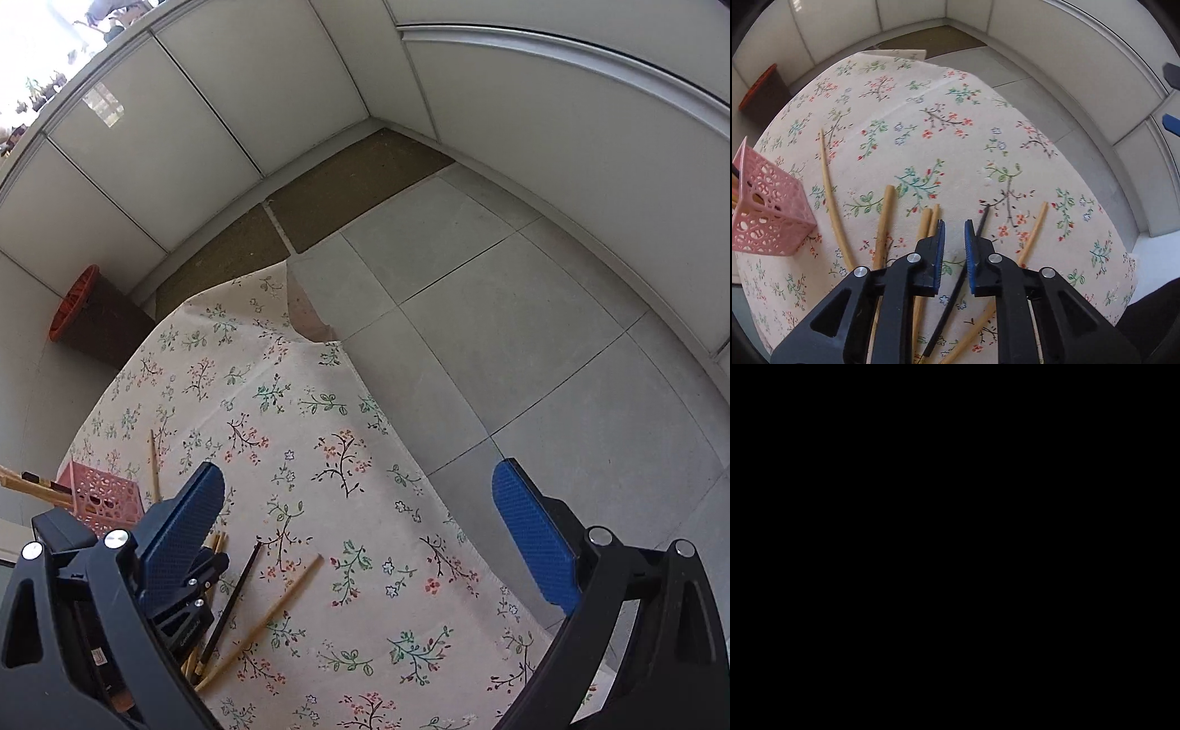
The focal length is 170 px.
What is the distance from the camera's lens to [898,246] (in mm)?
133

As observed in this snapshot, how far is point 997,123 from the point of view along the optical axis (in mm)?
178

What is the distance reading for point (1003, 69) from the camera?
608 mm

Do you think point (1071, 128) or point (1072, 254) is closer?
point (1072, 254)

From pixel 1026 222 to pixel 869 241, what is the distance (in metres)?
0.14

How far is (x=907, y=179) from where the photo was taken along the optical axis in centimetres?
15.3

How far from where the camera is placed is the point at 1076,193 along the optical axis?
156 millimetres

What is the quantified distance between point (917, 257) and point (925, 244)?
0.50 inches

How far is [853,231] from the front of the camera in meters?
0.13

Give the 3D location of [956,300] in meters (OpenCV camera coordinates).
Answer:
(0.000, 0.097, 0.120)

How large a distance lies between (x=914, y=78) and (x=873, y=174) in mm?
149

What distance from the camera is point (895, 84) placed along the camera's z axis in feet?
0.66

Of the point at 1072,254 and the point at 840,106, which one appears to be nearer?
the point at 1072,254

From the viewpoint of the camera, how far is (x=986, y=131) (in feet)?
0.57

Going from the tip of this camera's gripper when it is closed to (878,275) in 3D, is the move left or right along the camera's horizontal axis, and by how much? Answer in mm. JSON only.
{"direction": "left", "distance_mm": 37}

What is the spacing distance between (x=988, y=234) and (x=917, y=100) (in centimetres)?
16.6

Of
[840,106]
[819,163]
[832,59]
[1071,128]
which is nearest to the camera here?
[819,163]

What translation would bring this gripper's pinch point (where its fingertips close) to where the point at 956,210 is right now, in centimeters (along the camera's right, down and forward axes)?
(0.0, -1.2, 1.6)

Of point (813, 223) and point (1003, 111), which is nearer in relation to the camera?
point (813, 223)

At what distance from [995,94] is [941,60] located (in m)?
0.60

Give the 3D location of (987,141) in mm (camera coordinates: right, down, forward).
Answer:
(32, -42, 170)

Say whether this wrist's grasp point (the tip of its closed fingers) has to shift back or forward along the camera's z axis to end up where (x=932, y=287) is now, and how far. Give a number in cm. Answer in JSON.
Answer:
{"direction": "back", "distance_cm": 6.6}

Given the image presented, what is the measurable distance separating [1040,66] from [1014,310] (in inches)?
29.42

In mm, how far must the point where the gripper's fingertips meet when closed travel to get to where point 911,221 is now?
39

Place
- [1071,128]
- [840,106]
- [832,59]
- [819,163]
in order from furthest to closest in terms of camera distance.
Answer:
[832,59] > [1071,128] > [840,106] > [819,163]

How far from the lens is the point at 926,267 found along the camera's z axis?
0.244 feet

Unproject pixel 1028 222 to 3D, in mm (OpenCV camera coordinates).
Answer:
(66, 36, 145)
